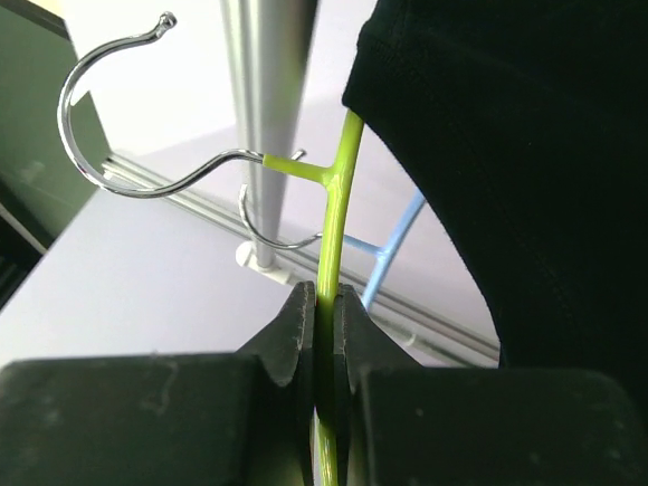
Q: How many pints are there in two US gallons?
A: 16 US pints
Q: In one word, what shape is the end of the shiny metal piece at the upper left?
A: Curved
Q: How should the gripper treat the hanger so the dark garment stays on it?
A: Keep a steady grip on the hanger and move it slowly without tilting it so the garment doesn't slip off.
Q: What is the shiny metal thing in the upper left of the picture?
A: A hanger's hook
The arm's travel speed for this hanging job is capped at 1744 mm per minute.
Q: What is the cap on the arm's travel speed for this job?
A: The arm's travel speed is capped at 1744 mm per minute.
Q: What is the distance between the camera and the rail at pixel x=269, y=89? In centimeters, please. Reply in plain English.
A: I'd estimate 11.3 cm.
